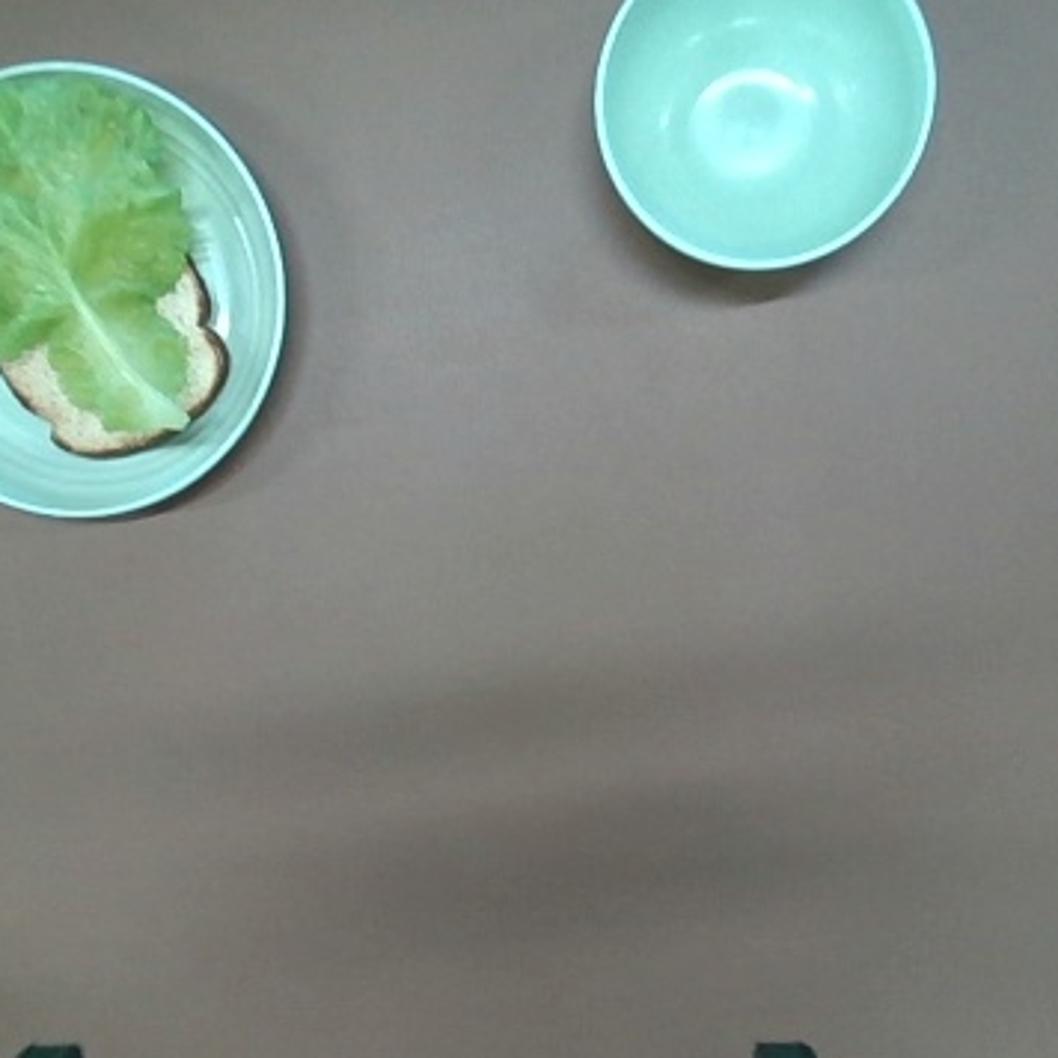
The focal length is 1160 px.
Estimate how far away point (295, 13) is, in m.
0.516
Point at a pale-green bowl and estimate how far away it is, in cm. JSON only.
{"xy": [765, 72], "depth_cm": 49.5}
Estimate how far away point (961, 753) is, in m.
0.549
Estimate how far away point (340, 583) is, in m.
0.554
